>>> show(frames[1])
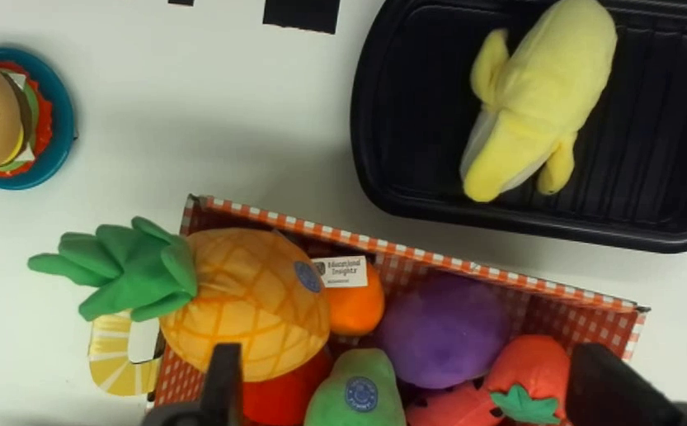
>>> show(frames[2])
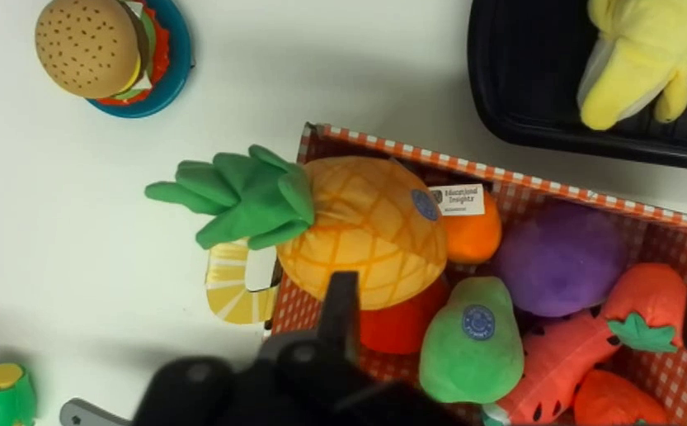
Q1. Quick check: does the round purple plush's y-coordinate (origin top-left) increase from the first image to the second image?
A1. no

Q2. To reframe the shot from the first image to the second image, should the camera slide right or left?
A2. left

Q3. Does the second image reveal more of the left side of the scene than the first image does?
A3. yes

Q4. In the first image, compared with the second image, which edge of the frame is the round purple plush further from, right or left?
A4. right

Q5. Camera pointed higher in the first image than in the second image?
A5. yes

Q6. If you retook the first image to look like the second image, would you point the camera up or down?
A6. down

